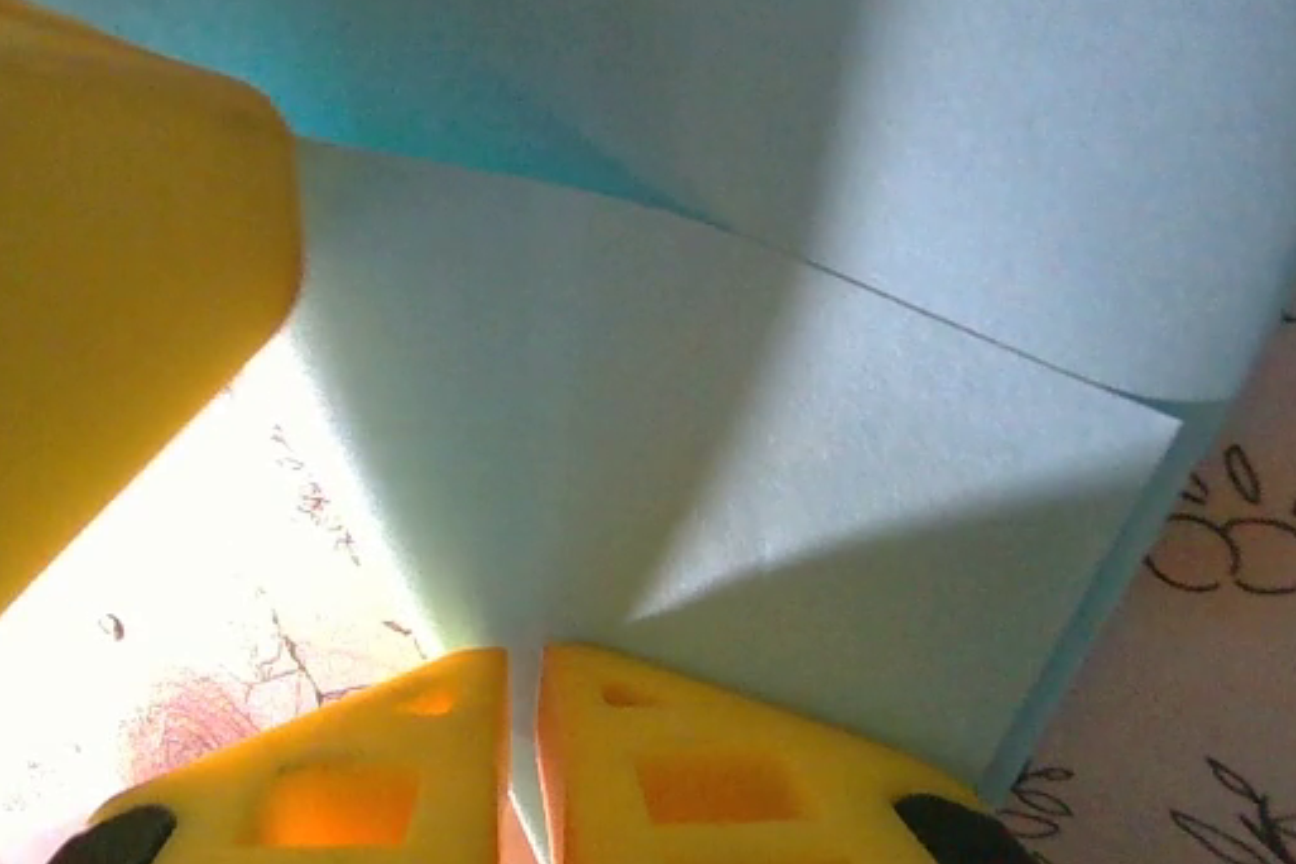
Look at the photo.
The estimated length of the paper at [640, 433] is 67 millimetres.
